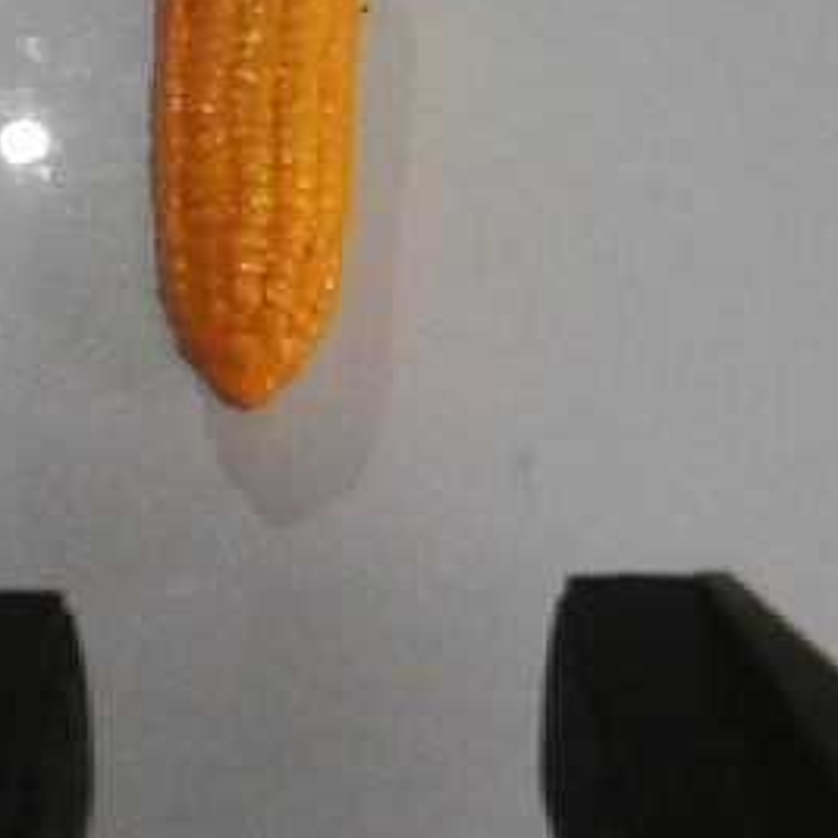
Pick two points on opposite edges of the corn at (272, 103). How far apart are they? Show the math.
Real size ~ 4.0 cm
Opposite edges: (155, 95), (352, 110)
Size in pixels = sqrt((352 - 155)**2 + (110 - 95)**2) = 198 px
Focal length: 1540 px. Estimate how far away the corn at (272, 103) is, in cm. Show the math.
Depth = focal length * real size / size in pixels = 1540 * 4.0 / 198 = 31.1 cm
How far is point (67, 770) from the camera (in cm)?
10.2
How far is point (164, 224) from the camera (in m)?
0.307
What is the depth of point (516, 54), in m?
0.357
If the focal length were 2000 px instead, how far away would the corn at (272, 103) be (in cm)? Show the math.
Depth = focal length * real size / size in pixels = 2000 * 4.0 / 198 = 40.4 cm
